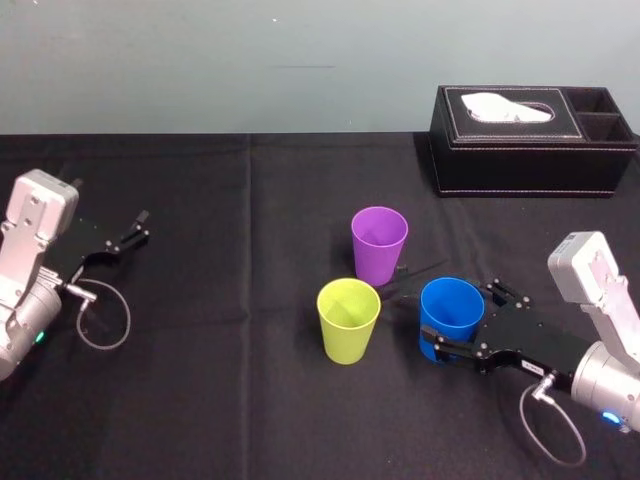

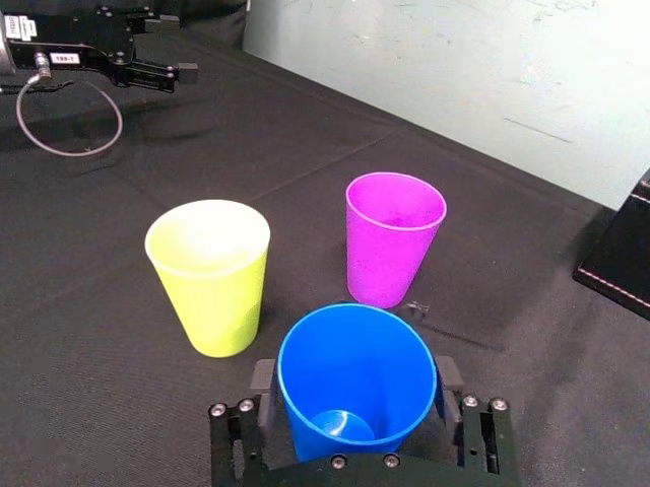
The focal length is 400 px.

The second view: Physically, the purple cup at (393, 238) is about 9.4 centimeters in length.
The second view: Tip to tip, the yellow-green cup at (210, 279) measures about 9.1 centimeters.
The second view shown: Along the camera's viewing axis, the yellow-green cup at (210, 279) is 18.9 centimeters out.
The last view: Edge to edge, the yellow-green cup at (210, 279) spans 5.9 centimeters.
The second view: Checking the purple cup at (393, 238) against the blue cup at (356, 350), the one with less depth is the blue cup.
